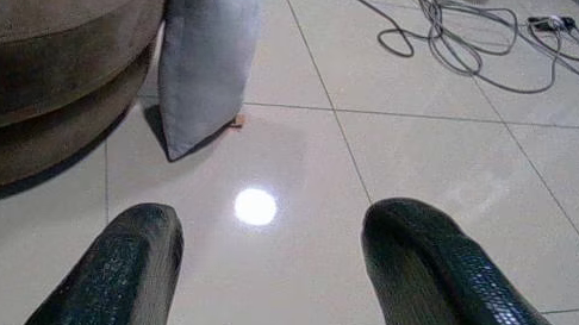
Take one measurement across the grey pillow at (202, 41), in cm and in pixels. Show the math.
Real span ≈ 17.2 cm
Endpoints: (165, 36), (254, 49)
Span in the image = √((254 − 165)² + (49 − 36)²) = 90 px
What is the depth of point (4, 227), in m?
0.826
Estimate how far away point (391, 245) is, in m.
0.090
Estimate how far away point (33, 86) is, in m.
0.667
